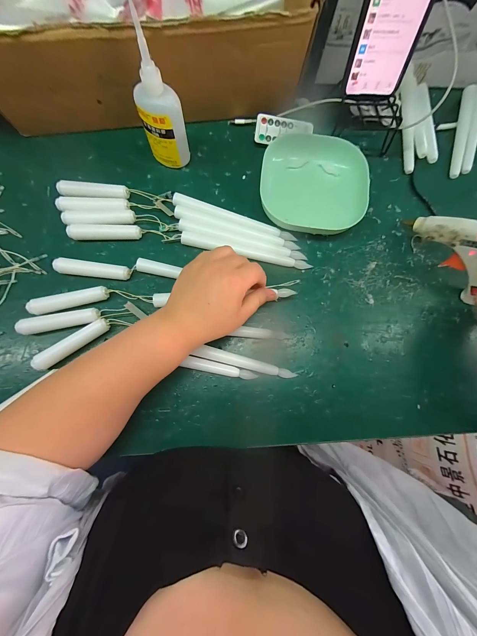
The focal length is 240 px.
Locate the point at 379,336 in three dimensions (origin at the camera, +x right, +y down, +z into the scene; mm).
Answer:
(184, 24, 315)

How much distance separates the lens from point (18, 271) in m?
0.32

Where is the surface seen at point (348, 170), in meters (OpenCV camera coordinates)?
(0.159, -0.214, 0.350)

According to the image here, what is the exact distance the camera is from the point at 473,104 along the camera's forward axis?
0.37m

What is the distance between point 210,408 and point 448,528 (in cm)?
28.9

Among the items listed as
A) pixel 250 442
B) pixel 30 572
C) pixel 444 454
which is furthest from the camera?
pixel 444 454

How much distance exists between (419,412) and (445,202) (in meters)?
0.31

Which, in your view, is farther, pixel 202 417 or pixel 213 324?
pixel 202 417

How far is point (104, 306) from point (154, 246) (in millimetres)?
103

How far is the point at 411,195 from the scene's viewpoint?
0.36 meters

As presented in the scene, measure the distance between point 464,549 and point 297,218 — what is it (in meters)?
0.41

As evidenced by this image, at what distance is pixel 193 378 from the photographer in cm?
29.6

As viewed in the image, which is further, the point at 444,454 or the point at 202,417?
the point at 444,454

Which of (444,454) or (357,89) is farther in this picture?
(444,454)

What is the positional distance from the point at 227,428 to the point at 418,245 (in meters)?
0.36

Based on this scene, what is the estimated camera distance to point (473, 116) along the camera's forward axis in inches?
14.48

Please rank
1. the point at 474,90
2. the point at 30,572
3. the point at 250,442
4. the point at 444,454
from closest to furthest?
the point at 30,572
the point at 250,442
the point at 474,90
the point at 444,454

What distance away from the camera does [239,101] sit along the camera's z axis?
0.35 meters

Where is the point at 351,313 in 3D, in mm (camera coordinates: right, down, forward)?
(148, -6, 318)

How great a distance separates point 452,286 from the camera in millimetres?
332

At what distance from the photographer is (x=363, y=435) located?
29.0 centimetres

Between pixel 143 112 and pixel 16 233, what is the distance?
0.767ft

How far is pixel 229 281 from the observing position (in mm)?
233
